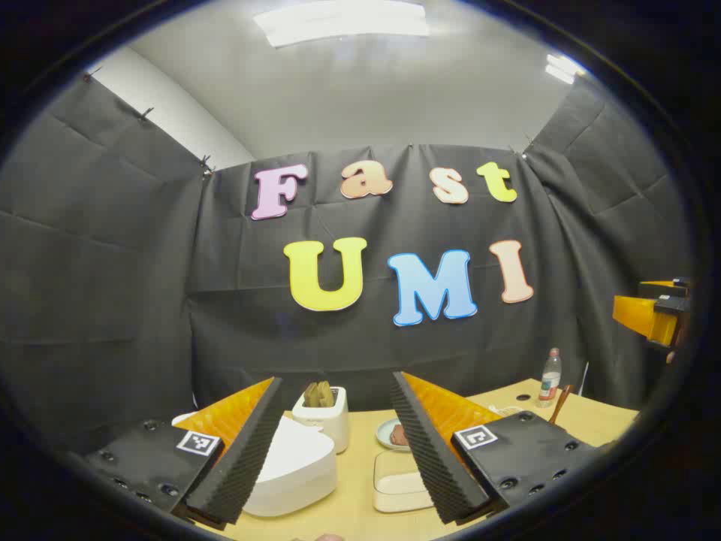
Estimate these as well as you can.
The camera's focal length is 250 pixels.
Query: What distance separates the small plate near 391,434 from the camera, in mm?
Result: 554 millimeters
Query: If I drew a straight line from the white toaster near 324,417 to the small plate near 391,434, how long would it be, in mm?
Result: 251 millimeters
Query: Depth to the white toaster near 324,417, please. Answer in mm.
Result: 475 millimeters
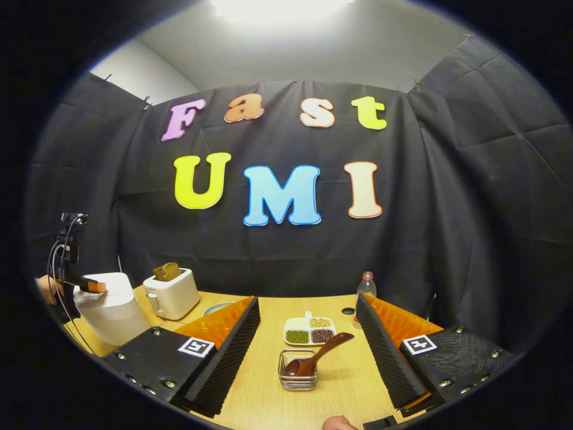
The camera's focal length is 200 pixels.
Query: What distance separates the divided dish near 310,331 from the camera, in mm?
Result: 465 millimeters
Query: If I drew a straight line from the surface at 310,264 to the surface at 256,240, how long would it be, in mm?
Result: 269 millimeters
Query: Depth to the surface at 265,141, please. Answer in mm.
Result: 891 millimeters
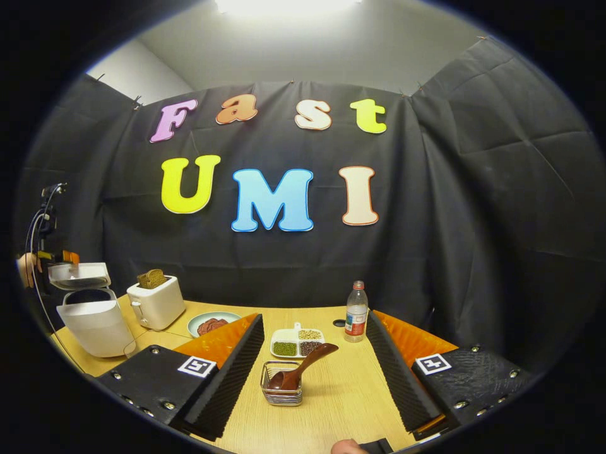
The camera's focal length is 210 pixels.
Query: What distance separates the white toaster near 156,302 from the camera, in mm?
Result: 490 millimeters
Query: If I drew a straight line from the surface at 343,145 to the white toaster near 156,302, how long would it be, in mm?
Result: 1056 millimeters
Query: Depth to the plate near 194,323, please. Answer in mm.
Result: 562 millimeters
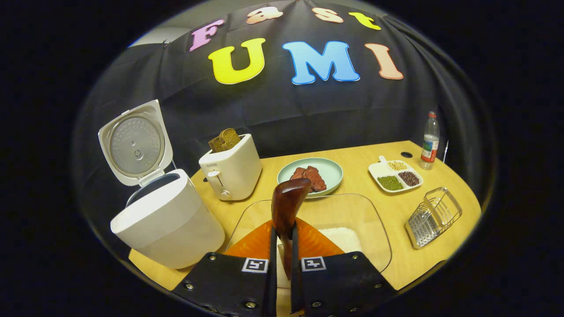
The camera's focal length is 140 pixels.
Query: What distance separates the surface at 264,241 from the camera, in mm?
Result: 94 millimeters
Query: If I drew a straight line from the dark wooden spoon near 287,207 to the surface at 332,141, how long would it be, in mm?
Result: 643 millimeters
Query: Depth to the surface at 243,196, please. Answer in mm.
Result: 411 millimeters
